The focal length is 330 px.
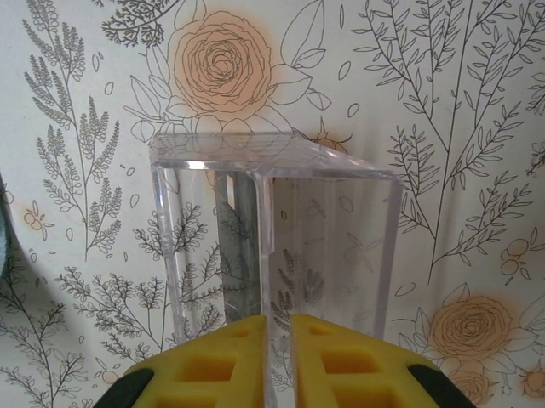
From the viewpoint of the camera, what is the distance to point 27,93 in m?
0.133

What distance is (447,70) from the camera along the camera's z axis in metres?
0.128

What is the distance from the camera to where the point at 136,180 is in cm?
14.5

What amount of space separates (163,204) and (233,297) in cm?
5.6

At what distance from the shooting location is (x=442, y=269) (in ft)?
0.516

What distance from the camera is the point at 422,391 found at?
0.055m

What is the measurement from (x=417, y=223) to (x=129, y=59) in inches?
5.47

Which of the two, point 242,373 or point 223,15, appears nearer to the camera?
point 242,373

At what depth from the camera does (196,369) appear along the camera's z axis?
7.0 cm

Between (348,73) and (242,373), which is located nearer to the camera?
(242,373)

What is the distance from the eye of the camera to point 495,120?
0.134m

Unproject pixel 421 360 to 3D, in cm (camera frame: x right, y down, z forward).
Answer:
(2.9, 3.1, 6.5)

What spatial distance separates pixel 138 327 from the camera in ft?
0.559

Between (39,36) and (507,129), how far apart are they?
190 millimetres

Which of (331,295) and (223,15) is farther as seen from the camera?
(331,295)

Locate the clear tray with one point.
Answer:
(332, 222)

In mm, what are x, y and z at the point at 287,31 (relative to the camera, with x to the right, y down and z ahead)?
(5, -65, 125)

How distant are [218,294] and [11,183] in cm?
10.5
